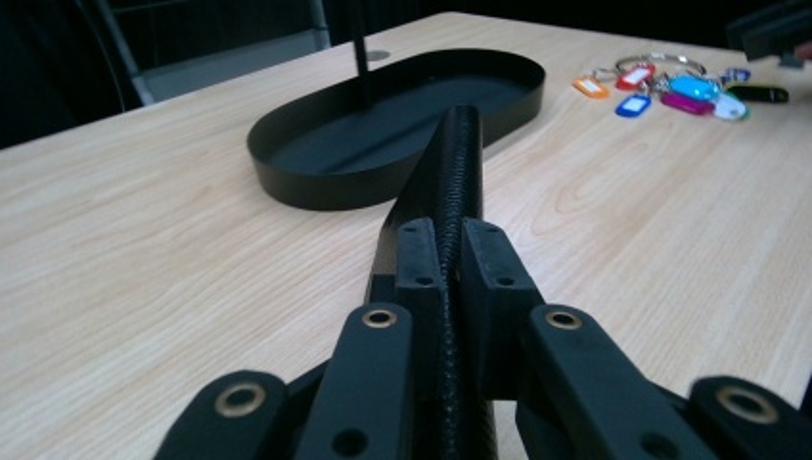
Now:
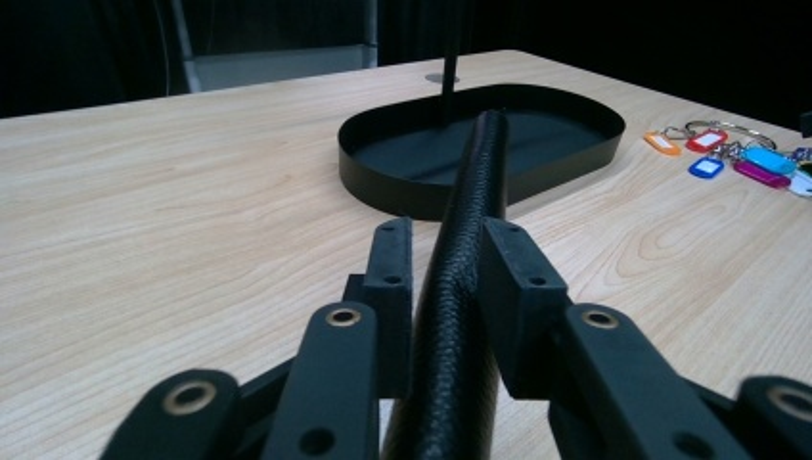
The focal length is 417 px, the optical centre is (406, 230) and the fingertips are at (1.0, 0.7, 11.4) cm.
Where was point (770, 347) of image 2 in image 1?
[675, 283]
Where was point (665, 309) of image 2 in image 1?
[576, 262]
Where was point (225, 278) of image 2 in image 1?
[136, 305]
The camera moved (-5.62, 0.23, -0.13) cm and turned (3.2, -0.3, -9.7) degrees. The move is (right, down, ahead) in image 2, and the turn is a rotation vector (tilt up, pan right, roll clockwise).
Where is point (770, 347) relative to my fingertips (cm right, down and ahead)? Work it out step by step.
Same point in image 1: (675, 283)
Lens distortion: small
Without the rotation = (675, 283) rotated by (-3.2, 0.3, 9.7) degrees = (666, 353)
Disparity in x = 666 - 770 = -104 px
Pixels from centre = 666 - 406 = 260 px
Depth = (focal length * move right - pixels from centre * move ahead) / disparity = (417 * (-5.62) - 260 * (-0.13)) / (-104) = (-2343.54 - (-33.8)) / (-104) = -2309.74 / (-104) = 22.2 cm
Right of the camera ~ 19.6 cm
Down from the camera ~ 6.3 cm
Offset = (right, down, depth) - fingertips = (19.6, 6.3, 22.2) - (1.0, 0.7, 11.4) = (18.6, 5.6, 10.8) cm
Is that point where the fingertips would close? no
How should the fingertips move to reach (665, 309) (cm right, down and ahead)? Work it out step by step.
Same point in image 1: (576, 262)
Lens distortion: small
Without the rotation = (576, 262) rotated by (-3.2, 0.3, 9.7) degrees = (570, 314)
Disparity in x = 570 - 665 = -95 px
Pixels from centre = 570 - 406 = 164 px
Depth = (focal length * move right - pixels from centre * move ahead) / disparity = (417 * (-5.62) - 164 * (-0.13)) / (-95) = (-2343.54 - (-21.32)) / (-95) = -2322.22 / (-95) = 24.4 cm
Right of the camera ~ 15.3 cm
Down from the camera ~ 4.7 cm
Offset = (right, down, depth) - fingertips = (15.3, 4.7, 24.4) - (1.0, 0.7, 11.4) = (14.3, 4.0, 13.0) cm
Is that point where the fingertips would close? no
